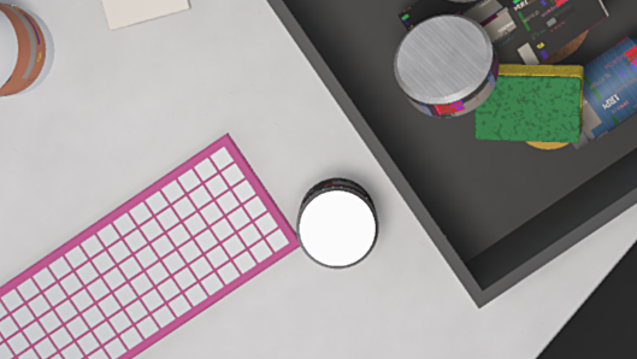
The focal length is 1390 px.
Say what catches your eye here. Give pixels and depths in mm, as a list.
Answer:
- keyboard (114, 289): 1341 mm
- can (337, 223): 1236 mm

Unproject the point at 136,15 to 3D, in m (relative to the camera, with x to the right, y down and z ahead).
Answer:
(-0.173, -0.156, 1.309)

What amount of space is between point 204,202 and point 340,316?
173mm

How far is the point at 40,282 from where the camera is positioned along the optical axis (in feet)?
4.390

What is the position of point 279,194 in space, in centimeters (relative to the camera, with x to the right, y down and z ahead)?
(-3.7, 1.5, 134.5)

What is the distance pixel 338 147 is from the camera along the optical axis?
1341 mm

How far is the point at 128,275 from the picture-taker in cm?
133.6

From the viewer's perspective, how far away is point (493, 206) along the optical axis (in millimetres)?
1340

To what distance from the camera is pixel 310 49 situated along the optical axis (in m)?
1.164

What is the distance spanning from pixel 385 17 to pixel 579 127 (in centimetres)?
23.9

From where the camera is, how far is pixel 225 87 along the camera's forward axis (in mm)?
1337

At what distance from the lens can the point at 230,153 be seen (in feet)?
4.359

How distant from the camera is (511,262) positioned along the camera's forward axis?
3.985 feet
